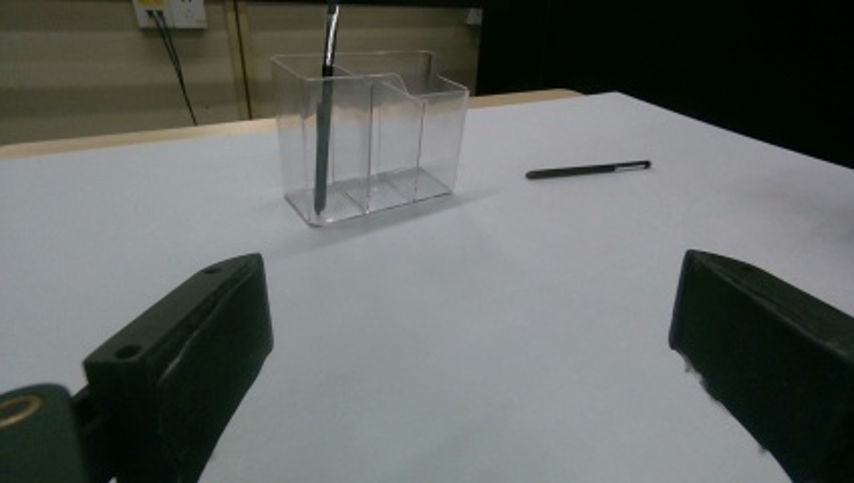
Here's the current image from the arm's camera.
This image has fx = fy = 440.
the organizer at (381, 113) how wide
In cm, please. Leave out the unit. 13.3
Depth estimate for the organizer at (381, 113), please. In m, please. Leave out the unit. 0.282
